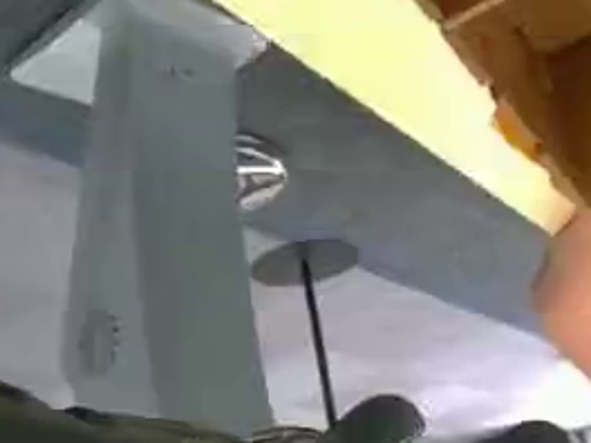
Between point x=569, y=157 and point x=135, y=334, the object deeper in the scene is point x=135, y=334.
Point x=218, y=153 has a depth from the camera of 1.6 m.
From the viewpoint of this photo, point x=567, y=1 is 0.3 m away.
Point x=146, y=166 sits 1.4 m from the camera.
The distance from point x=135, y=334 to point x=162, y=45 is 0.5 m.
The depth of point x=162, y=45 is 1.6 m.
The distance between the lens and point x=198, y=21 is 1.6 m.
